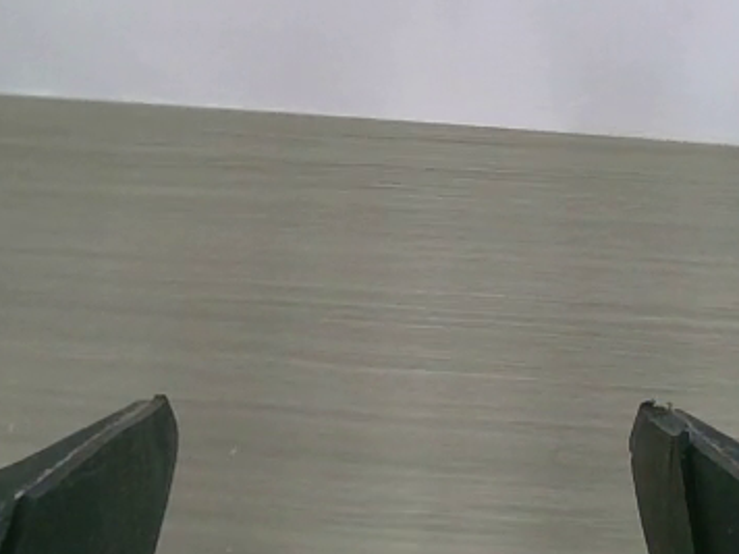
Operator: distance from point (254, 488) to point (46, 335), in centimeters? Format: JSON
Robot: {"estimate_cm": 18.9}
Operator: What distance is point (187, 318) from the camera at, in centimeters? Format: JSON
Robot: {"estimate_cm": 58.5}
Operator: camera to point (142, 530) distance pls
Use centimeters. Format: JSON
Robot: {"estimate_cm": 13.3}
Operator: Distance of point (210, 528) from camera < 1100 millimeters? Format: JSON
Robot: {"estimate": true}
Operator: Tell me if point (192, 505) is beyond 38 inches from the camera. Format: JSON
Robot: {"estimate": false}
